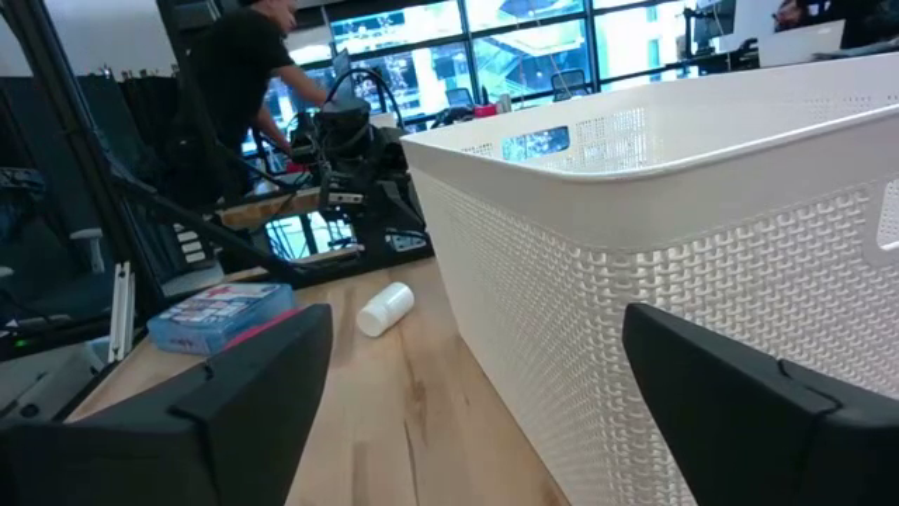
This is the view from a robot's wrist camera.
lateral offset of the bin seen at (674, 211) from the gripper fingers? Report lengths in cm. 6 centimeters to the right.
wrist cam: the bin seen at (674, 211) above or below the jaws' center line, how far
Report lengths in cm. 2 centimeters up.
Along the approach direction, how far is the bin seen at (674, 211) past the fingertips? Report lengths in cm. 4 centimeters.
